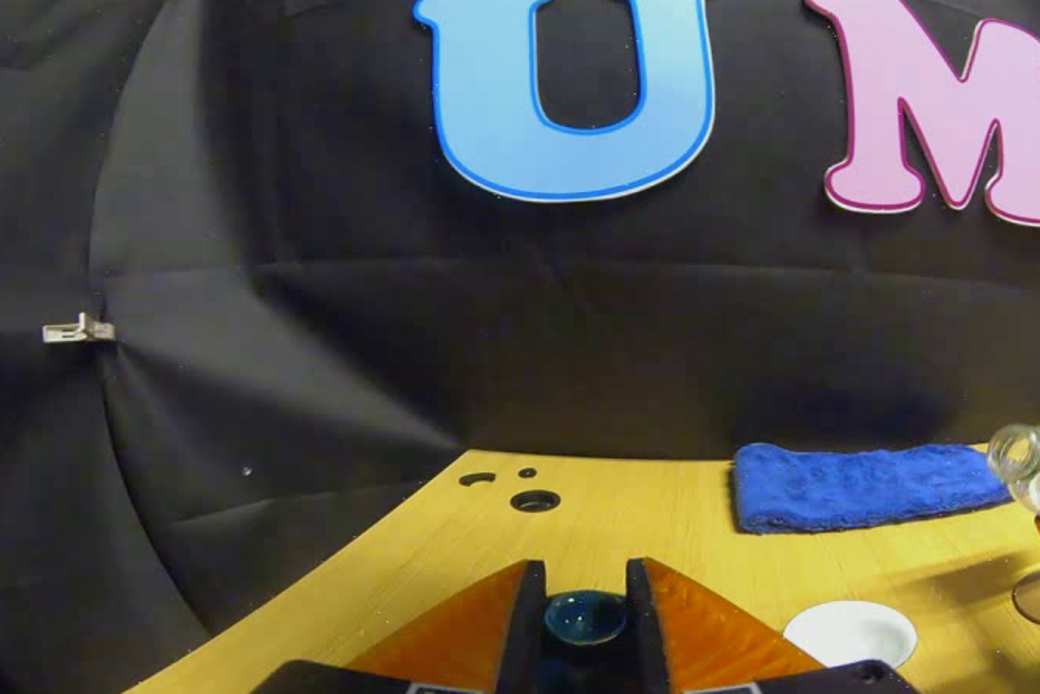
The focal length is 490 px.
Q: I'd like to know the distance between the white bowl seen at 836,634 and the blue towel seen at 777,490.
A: The distance separating the white bowl seen at 836,634 and the blue towel seen at 777,490 is roughly 25.9cm.
